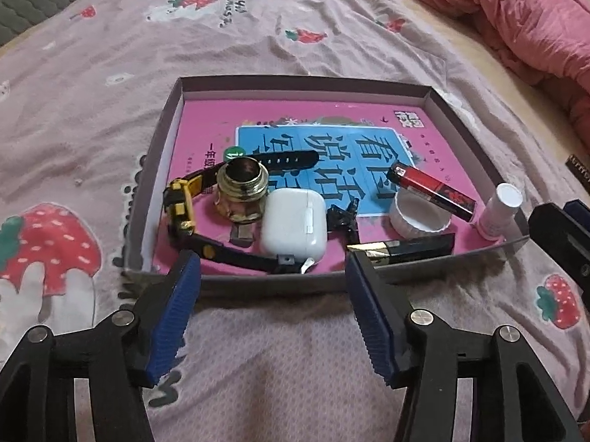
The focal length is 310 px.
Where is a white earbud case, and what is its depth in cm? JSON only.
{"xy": [293, 221], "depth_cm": 20.2}
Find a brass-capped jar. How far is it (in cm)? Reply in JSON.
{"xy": [242, 184], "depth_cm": 20.7}
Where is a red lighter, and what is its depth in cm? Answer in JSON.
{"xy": [431, 186], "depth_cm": 22.2}
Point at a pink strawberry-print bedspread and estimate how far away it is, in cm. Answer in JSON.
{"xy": [44, 113], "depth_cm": 28.7}
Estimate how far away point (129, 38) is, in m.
0.437
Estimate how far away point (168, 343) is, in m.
0.075
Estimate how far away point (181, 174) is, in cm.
25.3
